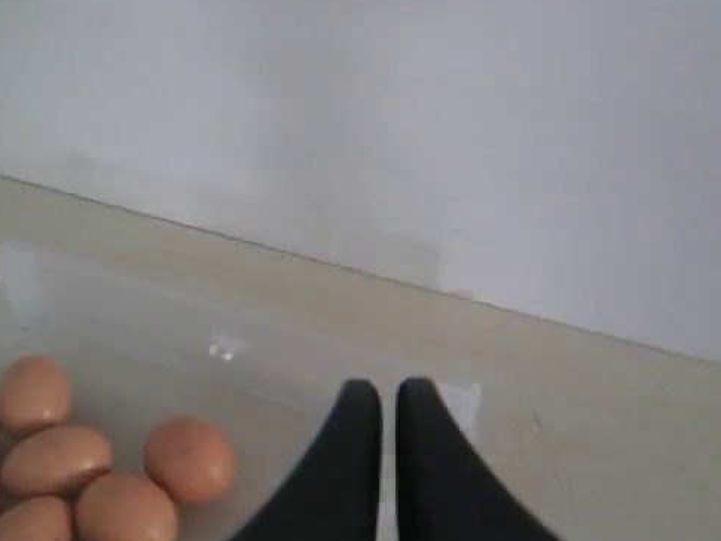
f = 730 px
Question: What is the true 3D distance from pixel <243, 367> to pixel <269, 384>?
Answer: 0.8 inches

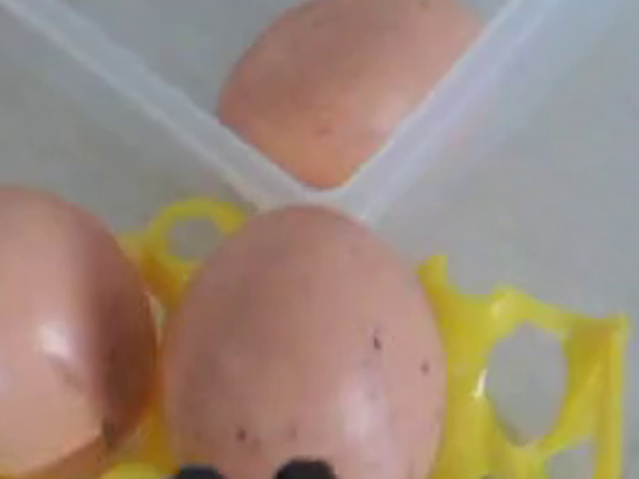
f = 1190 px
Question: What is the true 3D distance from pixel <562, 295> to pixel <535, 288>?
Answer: 0.2 inches

